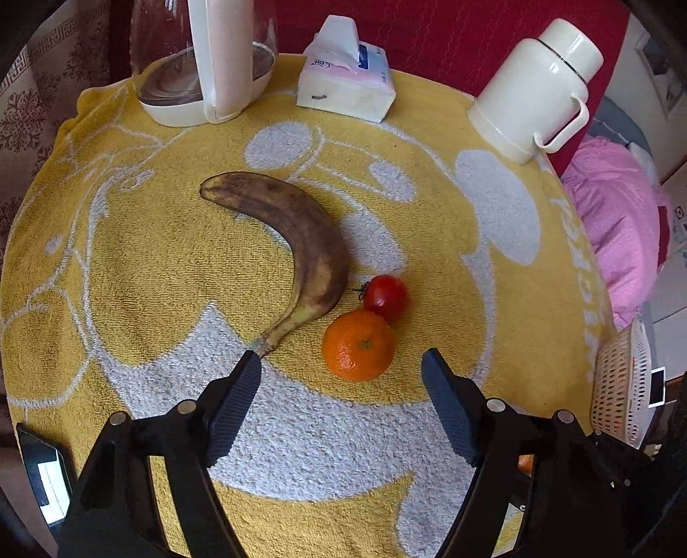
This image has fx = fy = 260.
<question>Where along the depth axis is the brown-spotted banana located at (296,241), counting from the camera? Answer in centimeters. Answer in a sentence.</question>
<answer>The brown-spotted banana located at (296,241) sits 15.2cm from the camera.</answer>
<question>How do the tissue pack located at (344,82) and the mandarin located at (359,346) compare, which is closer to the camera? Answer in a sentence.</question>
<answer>In the comparison between the tissue pack located at (344,82) and the mandarin located at (359,346), the closer to the camera is the mandarin.</answer>
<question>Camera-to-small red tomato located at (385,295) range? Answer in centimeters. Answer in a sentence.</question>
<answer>From the viewpoint of this photo, the small red tomato located at (385,295) is 15.2cm away.</answer>
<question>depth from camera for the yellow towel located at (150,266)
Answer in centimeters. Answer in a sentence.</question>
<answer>The yellow towel located at (150,266) has a depth from the camera of 13.9cm.</answer>
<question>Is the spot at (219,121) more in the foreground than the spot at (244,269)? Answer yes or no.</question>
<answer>no</answer>
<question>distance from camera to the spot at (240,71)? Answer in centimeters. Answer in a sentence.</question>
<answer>The image puts the spot at (240,71) at a depth of 12.2cm.</answer>
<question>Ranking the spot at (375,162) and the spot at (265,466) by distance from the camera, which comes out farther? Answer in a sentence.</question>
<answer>Between the spot at (375,162) and the spot at (265,466), the one lying at greater depth is the spot at (375,162).</answer>
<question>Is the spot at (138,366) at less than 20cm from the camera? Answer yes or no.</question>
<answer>yes</answer>
